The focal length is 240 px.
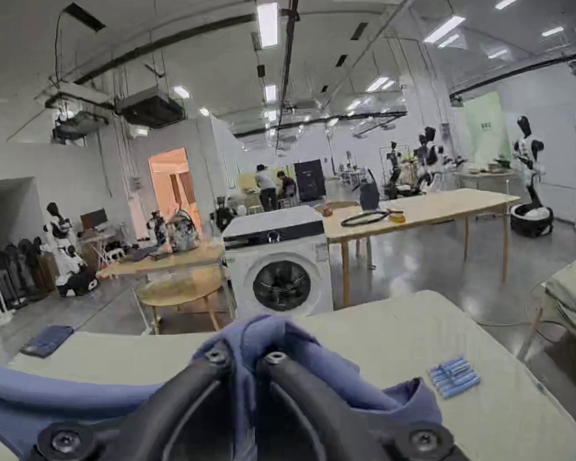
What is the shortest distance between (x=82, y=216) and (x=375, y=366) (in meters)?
5.747

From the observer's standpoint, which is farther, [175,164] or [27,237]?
[175,164]

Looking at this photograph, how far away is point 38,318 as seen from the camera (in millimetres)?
2055

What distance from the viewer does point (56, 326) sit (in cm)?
83.2

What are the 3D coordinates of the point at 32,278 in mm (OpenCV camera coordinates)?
(-4959, 957, 2908)

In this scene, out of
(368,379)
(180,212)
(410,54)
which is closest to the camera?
(368,379)

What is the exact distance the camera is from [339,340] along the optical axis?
77.3cm

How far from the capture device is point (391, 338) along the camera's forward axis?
0.727 meters

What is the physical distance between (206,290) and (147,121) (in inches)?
206.43

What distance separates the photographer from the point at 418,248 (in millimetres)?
3007

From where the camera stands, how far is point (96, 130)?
15.111 ft

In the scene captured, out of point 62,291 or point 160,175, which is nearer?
point 62,291

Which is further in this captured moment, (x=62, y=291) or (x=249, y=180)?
(x=249, y=180)

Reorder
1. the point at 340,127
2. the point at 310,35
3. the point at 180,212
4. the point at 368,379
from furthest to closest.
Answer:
1. the point at 340,127
2. the point at 310,35
3. the point at 180,212
4. the point at 368,379

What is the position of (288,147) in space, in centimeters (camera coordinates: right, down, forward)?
(6.6, -281.7, 804.2)

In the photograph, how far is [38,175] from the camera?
306.3 cm

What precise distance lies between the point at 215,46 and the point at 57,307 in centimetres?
734.5

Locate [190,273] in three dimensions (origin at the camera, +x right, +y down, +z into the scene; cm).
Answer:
(-84.2, 37.8, 200.0)

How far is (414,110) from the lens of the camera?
552.8 cm

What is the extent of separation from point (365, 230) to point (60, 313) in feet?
12.479

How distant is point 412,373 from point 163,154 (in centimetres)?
685.9

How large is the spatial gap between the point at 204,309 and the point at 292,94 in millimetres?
7959

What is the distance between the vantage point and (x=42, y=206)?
3149 mm
